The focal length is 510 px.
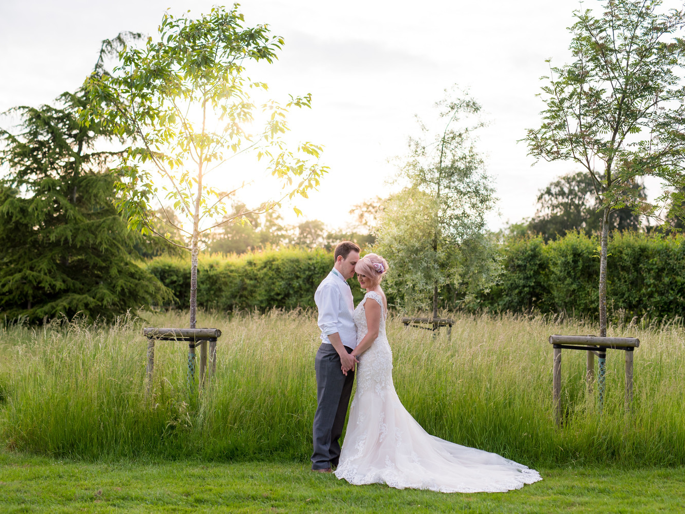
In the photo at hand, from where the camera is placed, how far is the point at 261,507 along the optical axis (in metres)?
3.79

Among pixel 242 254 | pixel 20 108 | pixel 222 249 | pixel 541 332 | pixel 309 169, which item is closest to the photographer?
pixel 309 169

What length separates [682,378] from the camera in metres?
5.59

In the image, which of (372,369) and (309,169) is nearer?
(372,369)

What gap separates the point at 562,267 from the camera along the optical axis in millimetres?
12323

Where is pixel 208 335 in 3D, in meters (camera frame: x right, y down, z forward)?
(-1.39, 0.82, 5.40)

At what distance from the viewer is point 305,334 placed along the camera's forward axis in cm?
734

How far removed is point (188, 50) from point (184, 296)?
558 inches

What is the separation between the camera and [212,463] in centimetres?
495

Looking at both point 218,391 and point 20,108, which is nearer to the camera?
point 218,391

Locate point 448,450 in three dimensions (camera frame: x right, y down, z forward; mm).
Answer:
(1018, 1861, 4917)

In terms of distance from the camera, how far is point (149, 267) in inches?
727

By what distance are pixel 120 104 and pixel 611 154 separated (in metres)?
5.29

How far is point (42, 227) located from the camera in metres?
13.0

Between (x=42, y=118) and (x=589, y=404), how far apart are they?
13250mm

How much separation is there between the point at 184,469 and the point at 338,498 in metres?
1.61

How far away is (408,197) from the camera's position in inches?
359

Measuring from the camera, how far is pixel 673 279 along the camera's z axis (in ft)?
36.0

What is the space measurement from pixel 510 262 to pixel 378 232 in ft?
16.2

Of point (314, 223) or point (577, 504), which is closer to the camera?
point (577, 504)

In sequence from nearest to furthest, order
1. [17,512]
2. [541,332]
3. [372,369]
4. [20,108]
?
[17,512] → [372,369] → [541,332] → [20,108]

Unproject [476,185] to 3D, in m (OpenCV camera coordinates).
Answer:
(2.35, -1.25, 8.91)

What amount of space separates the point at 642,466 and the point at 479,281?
4.63 m
